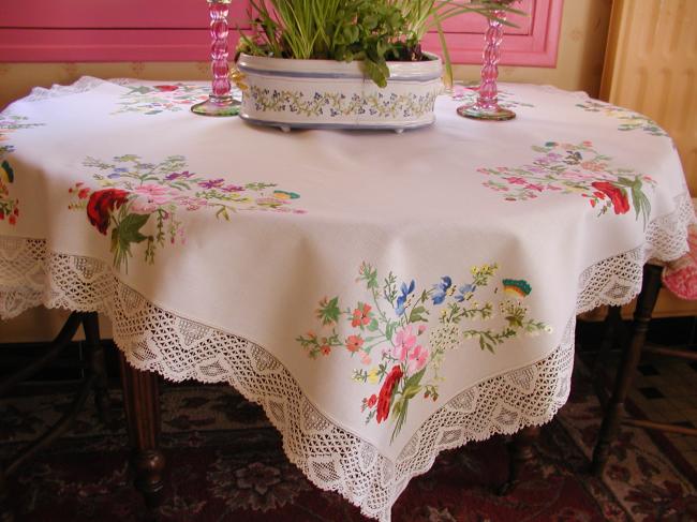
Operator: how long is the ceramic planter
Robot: 0.29 m
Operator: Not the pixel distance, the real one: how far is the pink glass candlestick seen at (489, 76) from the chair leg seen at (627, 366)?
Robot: 0.57 m
